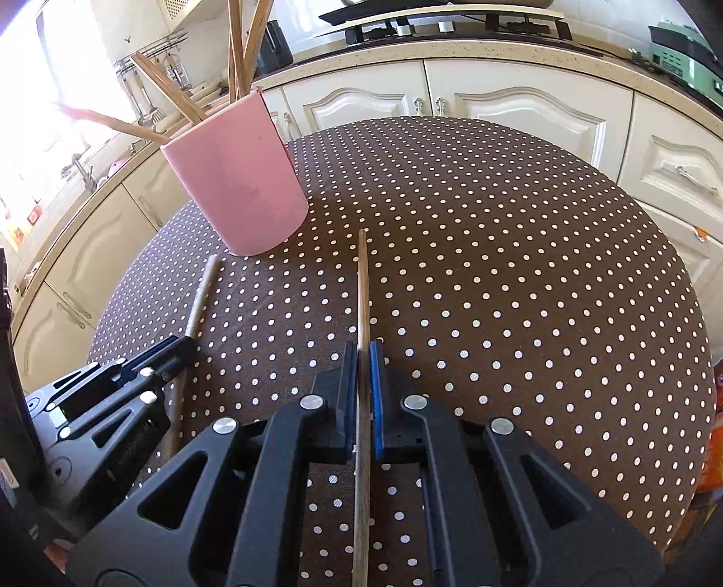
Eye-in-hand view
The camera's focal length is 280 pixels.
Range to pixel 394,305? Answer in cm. 14.9
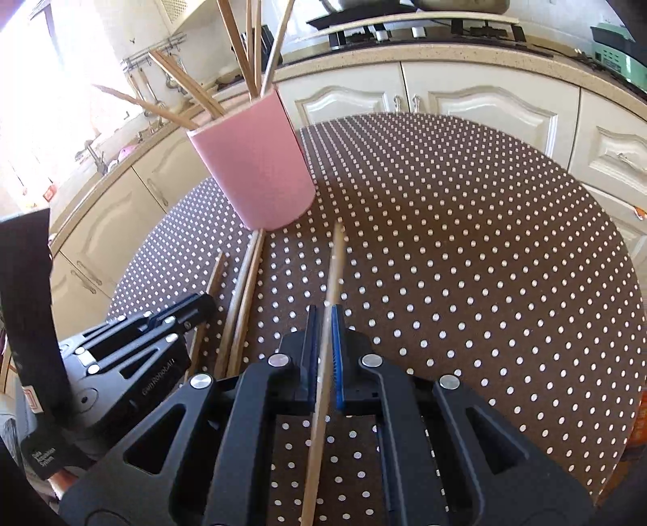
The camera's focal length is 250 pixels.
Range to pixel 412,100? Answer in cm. 48.2
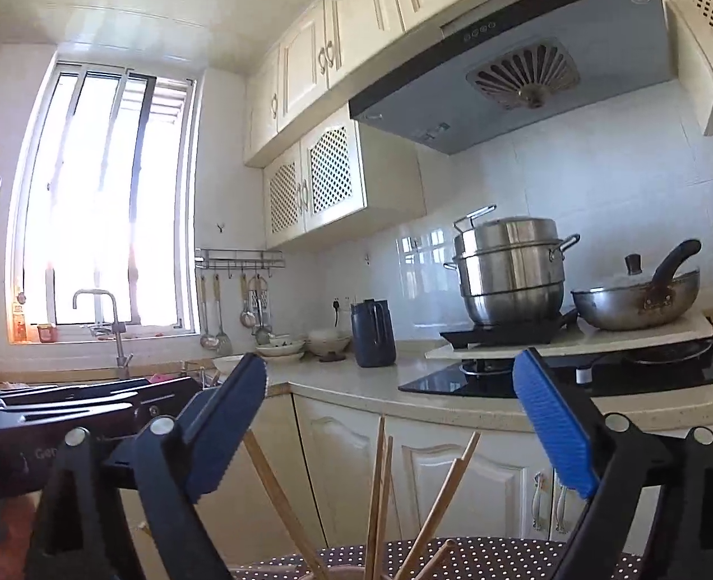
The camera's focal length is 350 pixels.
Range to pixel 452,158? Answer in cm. 123.2
